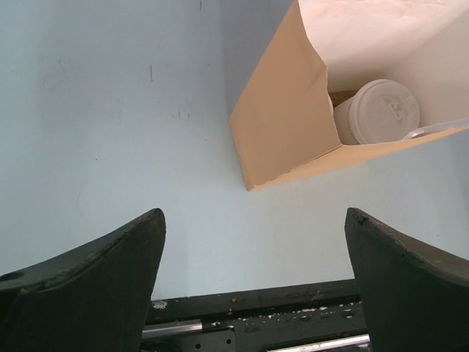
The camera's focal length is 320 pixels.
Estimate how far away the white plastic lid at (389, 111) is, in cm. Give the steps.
Real span ≈ 8.9 cm
Opposite edges: (349, 111), (419, 111)
Span in the image = 419 - 349 = 70 px
Depth = focal length · real span / span in the image = 320 · 8.9 / 70 = 40.7 cm
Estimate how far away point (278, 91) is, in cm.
28.5
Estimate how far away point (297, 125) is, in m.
0.267
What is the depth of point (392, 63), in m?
0.407
